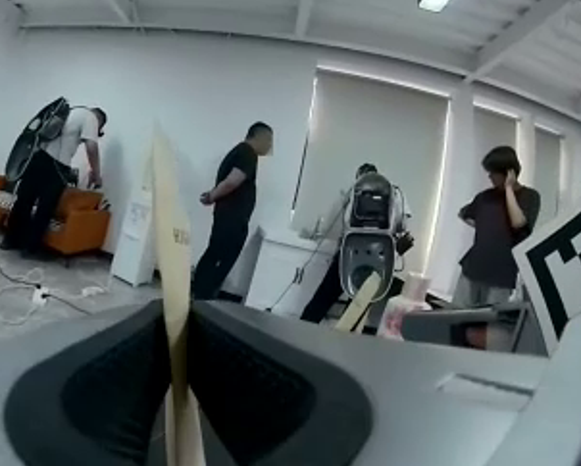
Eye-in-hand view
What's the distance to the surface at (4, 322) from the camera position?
Roughly 3.6 ft.

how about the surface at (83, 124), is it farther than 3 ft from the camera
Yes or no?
Yes.

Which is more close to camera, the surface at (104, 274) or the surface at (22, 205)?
The surface at (22, 205).

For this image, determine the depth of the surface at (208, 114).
Roughly 9.1 ft.

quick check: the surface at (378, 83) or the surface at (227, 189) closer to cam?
The surface at (227, 189).

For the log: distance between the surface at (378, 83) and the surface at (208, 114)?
Roughly 6.3 ft.

